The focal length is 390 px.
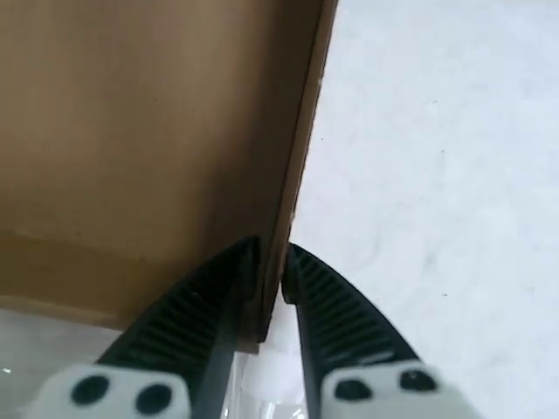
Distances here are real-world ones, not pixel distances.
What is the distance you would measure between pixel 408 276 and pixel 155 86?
13.3 cm

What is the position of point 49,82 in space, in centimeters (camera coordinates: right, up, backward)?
(-9.8, 5.2, -16.2)

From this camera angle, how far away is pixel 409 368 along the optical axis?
0.081 metres

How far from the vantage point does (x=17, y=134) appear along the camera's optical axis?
160 mm

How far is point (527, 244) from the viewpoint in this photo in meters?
0.173

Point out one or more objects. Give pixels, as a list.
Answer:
- cardboard box (300, 130)

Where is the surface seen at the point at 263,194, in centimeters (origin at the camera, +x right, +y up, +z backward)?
(-1.0, 0.7, -16.5)

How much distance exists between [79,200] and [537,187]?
19.7cm

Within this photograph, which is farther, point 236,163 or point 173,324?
point 236,163

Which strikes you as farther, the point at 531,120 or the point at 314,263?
the point at 531,120

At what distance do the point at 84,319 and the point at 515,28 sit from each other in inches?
8.67

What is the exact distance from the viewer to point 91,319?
5.07 inches

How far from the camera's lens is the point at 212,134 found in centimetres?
16.5

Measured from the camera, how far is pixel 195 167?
0.538ft

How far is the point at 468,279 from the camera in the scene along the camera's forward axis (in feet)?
0.553

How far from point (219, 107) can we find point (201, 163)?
0.025 meters

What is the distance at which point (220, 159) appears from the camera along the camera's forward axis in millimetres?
165
